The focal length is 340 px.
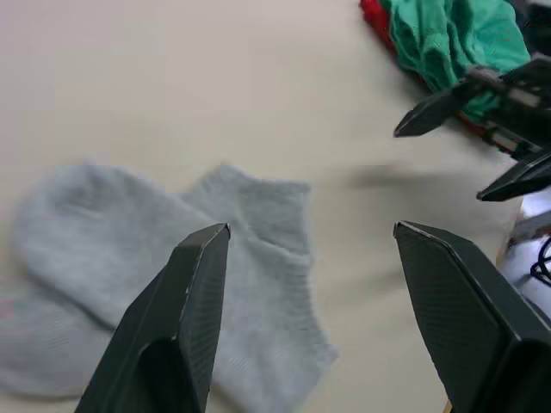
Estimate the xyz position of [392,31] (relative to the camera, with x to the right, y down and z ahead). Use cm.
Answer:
(10.9, -16.3, 31.4)

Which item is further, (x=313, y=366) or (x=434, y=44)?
(x=434, y=44)

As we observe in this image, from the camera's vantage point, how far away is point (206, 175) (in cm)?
18.2

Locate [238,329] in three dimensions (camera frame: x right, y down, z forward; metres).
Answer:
(-0.017, 0.058, 0.159)

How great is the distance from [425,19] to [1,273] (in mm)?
385

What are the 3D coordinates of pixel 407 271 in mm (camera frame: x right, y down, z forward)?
(36, 18, 92)

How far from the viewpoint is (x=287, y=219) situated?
19.1 centimetres

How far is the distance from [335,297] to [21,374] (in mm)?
141

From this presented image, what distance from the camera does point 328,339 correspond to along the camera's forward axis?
6.84 inches

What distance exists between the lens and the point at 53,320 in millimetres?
131

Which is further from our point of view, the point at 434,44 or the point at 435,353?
the point at 434,44

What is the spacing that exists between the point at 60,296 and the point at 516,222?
0.33m

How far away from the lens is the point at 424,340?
0.261 feet

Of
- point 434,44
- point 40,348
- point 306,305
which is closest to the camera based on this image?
point 40,348

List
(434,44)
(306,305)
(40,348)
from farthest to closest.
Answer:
1. (434,44)
2. (306,305)
3. (40,348)

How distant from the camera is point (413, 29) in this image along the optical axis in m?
0.32

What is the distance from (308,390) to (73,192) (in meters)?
0.14

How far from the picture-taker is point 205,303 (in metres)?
0.07

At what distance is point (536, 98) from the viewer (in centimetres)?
21.5

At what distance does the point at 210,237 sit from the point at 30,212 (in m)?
0.11

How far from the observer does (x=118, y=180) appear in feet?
0.53

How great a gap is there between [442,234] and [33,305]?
148mm
